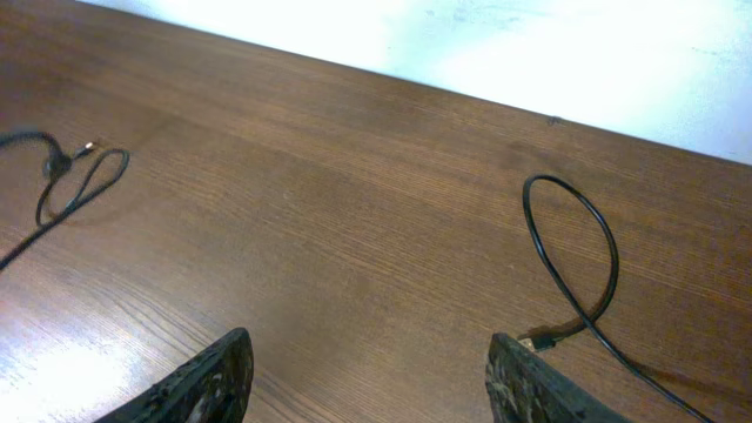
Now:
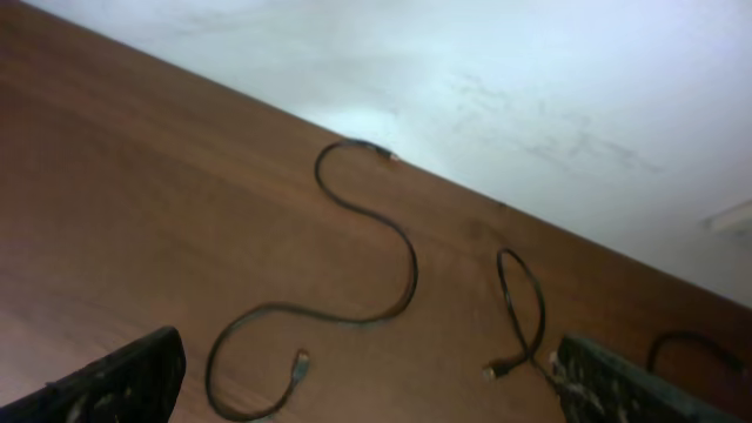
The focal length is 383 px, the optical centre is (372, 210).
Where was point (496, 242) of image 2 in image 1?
[543, 168]
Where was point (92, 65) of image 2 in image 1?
[119, 46]
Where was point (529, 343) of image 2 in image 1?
[589, 305]
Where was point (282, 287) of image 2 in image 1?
[279, 243]
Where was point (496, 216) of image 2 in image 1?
[546, 135]
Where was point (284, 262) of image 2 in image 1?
[282, 216]
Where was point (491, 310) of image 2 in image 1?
[534, 260]
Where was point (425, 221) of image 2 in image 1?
[446, 153]
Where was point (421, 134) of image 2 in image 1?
[422, 40]
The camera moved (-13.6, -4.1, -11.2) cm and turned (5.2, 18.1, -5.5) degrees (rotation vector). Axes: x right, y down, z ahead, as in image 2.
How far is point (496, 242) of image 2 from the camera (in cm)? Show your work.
In image 1: (543, 168)
Lens distortion: small
Corrected for the turn = (543, 168) rotated by (-5.2, -18.1, 5.5) degrees = (413, 215)
Disparity in x = 413 − 496 = -83 px
Pixels from centre = 413 − 372 = 41 px
Depth = (focal length × move right − pixels from centre × move ahead) / disparity = (383 × (-13.6) − 41 × (-11.2)) / (-83) = (-5208.8 − (-459.2)) / (-83) = -4749.6 / (-83) = 57.2 cm
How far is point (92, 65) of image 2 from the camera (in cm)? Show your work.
In image 1: (119, 46)
Lens distortion: small
Corrected for the turn = (119, 46) rotated by (-5.2, -18.1, 5.5) degrees = (-67, 5)
Disparity in x = -67 − 92 = -159 px
Pixels from centre = -67 − 372 = -439 px
Depth = (focal length × move right − pixels from centre × move ahead) / disparity = (383 × (-13.6) − (-439) × (-11.2)) / (-159) = (-5208.8 − 4916.8) / (-159) = -10125.6 / (-159) = 63.7 cm
